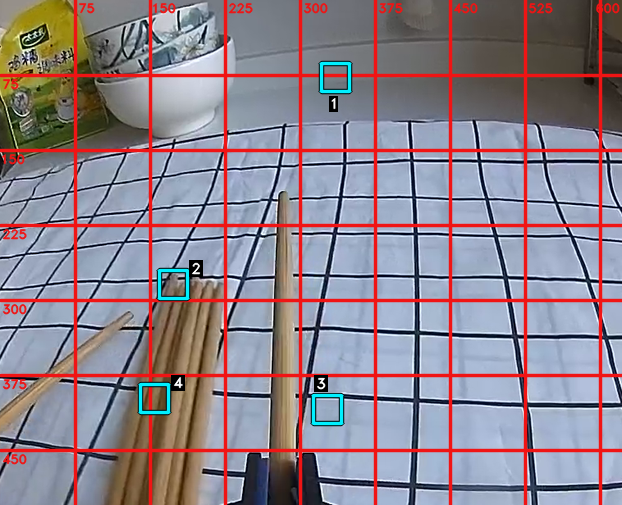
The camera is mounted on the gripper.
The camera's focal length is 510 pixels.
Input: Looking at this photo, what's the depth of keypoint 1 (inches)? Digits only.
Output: 20.3
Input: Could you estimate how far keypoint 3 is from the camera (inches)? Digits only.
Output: 7.8
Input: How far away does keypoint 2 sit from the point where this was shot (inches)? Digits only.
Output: 10.8
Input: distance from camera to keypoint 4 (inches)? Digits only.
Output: 8.2
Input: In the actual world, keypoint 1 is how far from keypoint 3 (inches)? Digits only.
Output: 15.9
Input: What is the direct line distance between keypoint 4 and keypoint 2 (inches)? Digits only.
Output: 3.2
